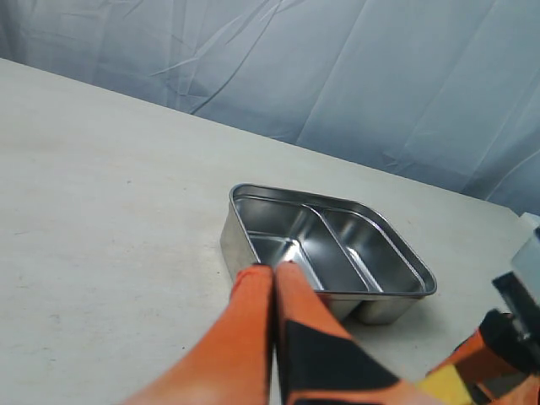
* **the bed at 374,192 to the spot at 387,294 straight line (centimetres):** Not visible.
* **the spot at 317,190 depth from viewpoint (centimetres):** 67.1
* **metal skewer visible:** No.
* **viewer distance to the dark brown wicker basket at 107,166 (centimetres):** Not in frame.
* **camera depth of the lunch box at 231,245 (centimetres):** 41.5
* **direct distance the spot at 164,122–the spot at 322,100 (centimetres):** 34.8
